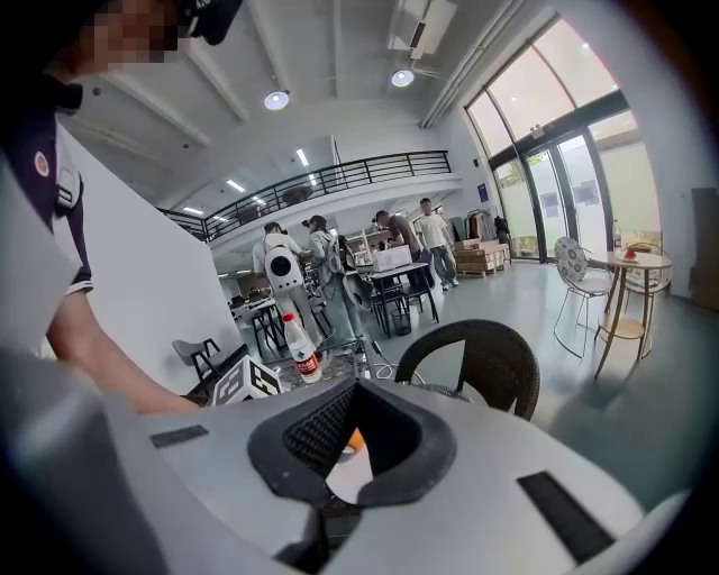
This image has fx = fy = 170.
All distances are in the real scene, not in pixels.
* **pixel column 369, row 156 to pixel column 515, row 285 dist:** 473 centimeters
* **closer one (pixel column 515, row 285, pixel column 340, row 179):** Pixel column 515, row 285
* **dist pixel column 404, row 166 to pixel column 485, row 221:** 253 centimeters
